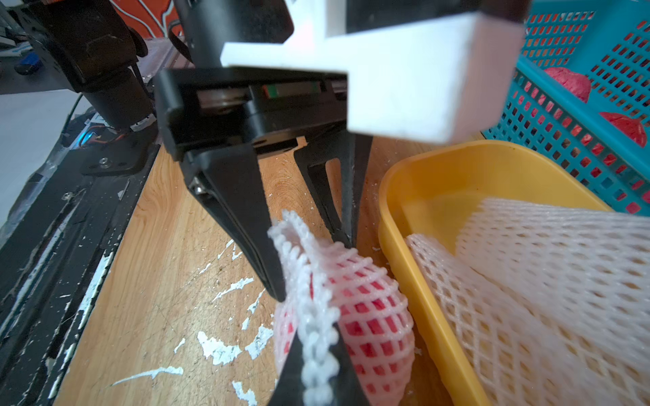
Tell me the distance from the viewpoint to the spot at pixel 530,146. The camera is 9.3 inches from the spot at pixel 530,146.
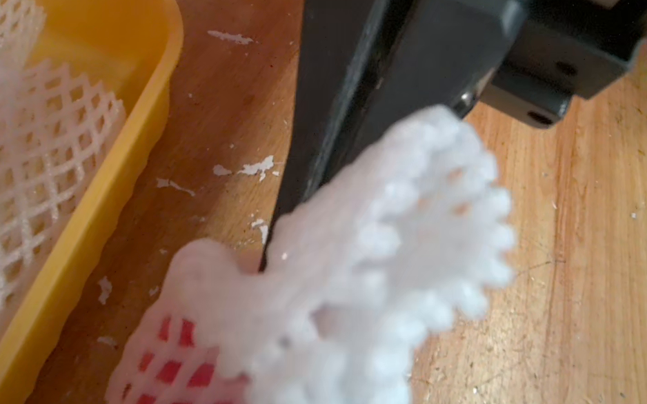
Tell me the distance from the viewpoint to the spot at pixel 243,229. The camera is 9.3 inches from the spot at pixel 243,229.
